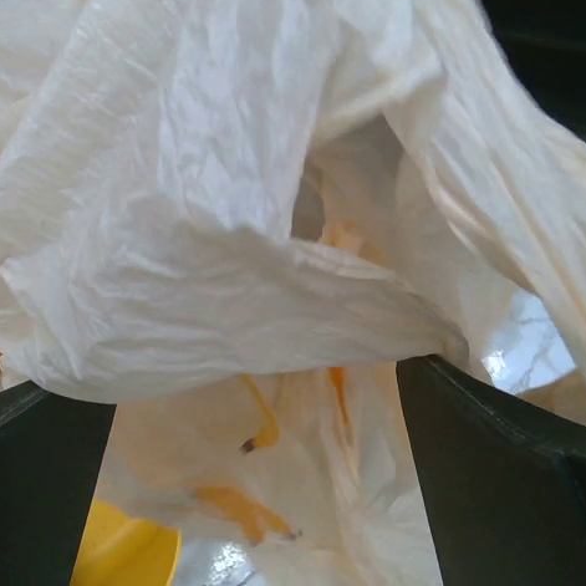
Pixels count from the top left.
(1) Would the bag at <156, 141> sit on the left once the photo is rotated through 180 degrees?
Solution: No
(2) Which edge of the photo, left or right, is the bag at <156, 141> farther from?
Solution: Right
